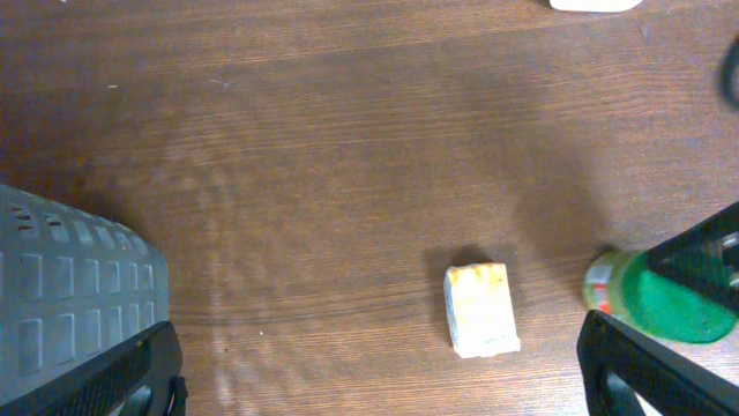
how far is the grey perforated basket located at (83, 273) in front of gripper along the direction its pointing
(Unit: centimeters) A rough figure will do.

13 centimeters

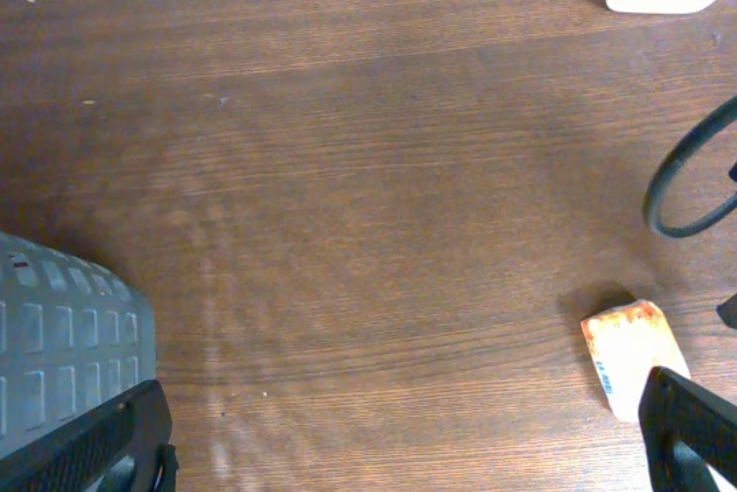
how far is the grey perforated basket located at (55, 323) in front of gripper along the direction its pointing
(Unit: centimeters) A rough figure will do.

13 centimeters

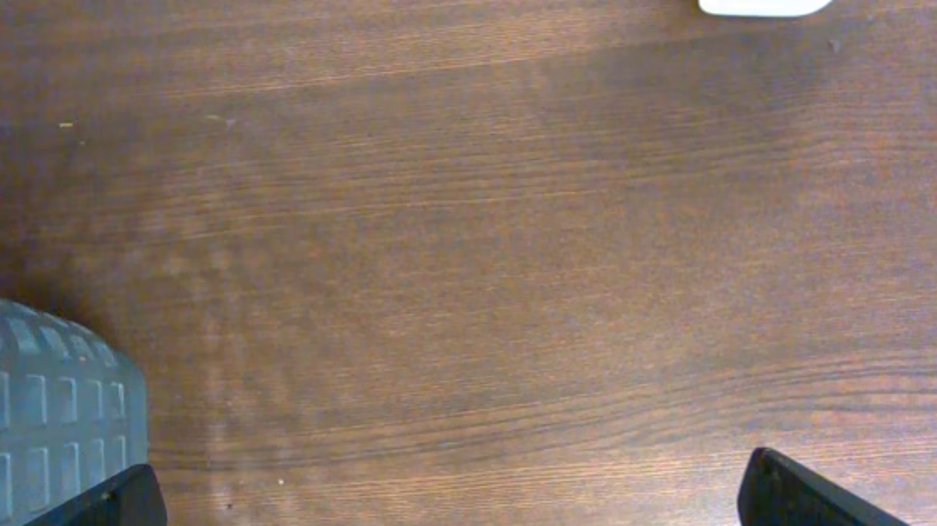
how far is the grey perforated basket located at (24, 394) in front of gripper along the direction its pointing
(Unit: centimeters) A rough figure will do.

13 centimeters

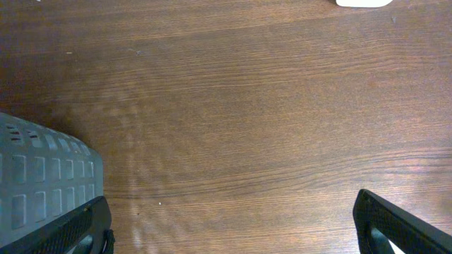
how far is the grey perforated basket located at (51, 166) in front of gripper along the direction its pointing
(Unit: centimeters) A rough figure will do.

13 centimeters

